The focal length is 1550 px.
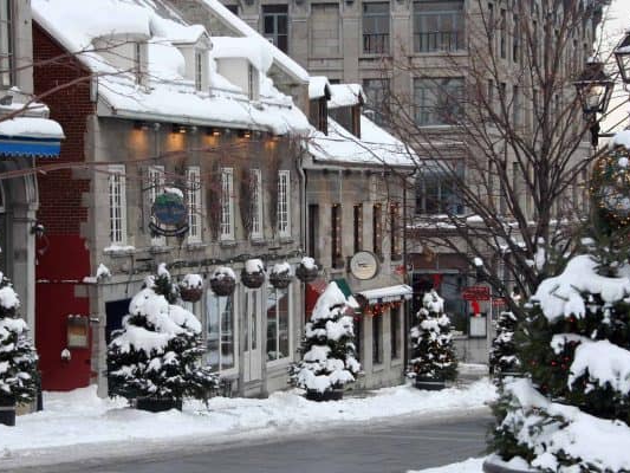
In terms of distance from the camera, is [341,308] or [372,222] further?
[372,222]

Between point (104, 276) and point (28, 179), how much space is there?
3223mm

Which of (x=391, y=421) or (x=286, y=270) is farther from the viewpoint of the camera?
(x=286, y=270)

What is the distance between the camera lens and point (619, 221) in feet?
37.5

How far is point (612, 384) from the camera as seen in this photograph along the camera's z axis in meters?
10.7

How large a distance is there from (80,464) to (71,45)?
10928mm

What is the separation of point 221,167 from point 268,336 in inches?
371

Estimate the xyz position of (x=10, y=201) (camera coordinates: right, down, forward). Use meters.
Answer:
(-5.14, -0.59, 26.23)

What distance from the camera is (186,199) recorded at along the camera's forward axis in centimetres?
2997

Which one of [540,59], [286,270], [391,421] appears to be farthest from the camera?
[286,270]

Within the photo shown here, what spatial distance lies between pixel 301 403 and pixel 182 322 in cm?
550

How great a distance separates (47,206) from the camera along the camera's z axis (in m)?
28.8

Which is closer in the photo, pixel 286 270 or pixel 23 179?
pixel 23 179

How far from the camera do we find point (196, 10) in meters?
40.6

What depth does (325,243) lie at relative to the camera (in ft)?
139

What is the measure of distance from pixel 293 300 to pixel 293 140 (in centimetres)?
842

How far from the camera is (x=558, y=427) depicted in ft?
35.8

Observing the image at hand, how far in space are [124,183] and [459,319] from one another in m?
31.5

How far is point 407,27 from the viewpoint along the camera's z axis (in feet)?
191

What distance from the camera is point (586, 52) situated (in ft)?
81.1

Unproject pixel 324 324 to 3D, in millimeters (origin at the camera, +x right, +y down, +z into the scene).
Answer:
(197, 1829, 32189)

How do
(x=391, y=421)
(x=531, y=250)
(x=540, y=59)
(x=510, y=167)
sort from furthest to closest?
1. (x=510, y=167)
2. (x=391, y=421)
3. (x=540, y=59)
4. (x=531, y=250)

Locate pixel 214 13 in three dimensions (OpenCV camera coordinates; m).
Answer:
(-2.59, -5.76, 40.09)
